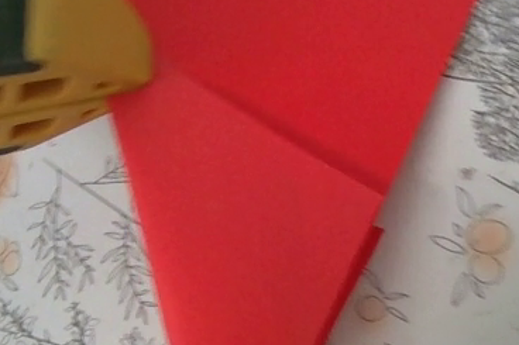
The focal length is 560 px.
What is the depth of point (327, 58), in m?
0.169
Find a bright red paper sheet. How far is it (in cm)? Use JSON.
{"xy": [305, 14], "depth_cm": 16.9}
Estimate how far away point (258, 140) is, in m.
0.148
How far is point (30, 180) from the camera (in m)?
0.223
